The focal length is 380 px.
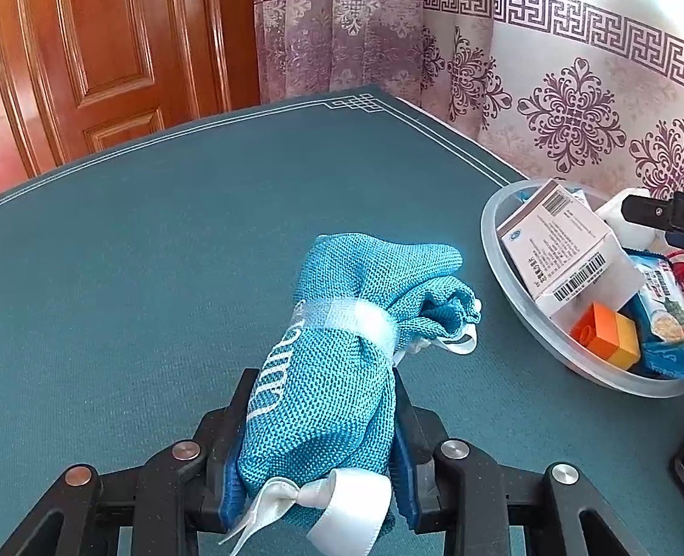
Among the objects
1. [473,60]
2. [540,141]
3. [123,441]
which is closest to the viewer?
[123,441]

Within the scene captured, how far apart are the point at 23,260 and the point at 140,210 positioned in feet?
0.445

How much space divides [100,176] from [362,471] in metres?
0.443

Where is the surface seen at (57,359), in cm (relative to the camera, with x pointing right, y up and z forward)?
(-19.4, -5.6, 19.8)

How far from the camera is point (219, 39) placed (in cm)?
69.5

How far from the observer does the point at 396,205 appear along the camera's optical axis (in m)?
0.325

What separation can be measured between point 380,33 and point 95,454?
62.2 cm

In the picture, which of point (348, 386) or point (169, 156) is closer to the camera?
point (348, 386)

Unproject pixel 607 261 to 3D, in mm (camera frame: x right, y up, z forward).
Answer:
(152, 9, 175)

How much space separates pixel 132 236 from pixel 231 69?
0.653 m

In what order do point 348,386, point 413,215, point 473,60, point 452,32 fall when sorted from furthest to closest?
point 452,32, point 473,60, point 413,215, point 348,386

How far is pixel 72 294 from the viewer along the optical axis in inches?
9.43

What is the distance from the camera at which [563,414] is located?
0.604 feet

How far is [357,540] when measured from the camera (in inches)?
2.68

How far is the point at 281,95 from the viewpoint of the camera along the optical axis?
0.541m

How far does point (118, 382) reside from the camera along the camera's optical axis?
0.631ft

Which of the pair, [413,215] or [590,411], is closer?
[590,411]

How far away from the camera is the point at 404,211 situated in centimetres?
31.9

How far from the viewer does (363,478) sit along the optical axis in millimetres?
75

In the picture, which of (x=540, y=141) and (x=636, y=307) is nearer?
(x=636, y=307)

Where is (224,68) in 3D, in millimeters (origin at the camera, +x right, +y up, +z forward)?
(-268, 491, 745)

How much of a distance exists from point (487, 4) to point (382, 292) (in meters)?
0.475

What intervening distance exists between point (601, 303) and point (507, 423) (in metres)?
0.103
